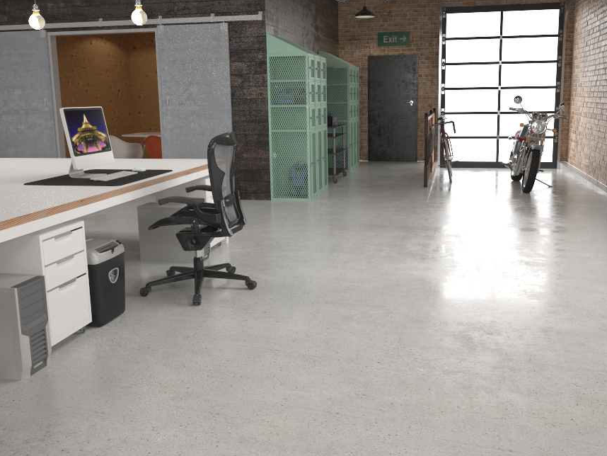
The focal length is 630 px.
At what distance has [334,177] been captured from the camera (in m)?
9.52

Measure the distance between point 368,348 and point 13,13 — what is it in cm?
748

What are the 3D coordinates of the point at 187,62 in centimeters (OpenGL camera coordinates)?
(-147, 210, -796)

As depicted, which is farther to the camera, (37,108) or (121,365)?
(37,108)

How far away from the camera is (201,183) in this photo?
521 centimetres

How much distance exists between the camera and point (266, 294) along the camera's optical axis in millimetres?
4263

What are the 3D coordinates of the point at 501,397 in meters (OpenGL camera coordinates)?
(0.87, -0.74, -2.74)

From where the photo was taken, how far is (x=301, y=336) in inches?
138

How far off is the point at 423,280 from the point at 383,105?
846 centimetres

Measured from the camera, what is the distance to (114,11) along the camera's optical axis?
8.08 metres

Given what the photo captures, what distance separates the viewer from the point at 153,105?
13.6 m

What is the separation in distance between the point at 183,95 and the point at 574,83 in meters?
7.23

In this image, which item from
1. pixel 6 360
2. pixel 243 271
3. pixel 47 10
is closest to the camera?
pixel 6 360

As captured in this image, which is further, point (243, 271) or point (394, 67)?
point (394, 67)

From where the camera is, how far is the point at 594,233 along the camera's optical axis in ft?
19.1

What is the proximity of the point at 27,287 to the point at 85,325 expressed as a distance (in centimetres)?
74

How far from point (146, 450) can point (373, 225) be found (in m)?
4.28

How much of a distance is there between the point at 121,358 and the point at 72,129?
174 centimetres

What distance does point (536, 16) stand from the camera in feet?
37.6

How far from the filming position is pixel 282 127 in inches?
325

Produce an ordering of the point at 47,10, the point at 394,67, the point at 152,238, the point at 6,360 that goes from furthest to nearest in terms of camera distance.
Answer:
the point at 394,67 → the point at 47,10 → the point at 152,238 → the point at 6,360

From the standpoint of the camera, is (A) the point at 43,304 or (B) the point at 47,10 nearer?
(A) the point at 43,304

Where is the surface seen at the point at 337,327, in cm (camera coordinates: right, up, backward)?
(20, -57, -362)
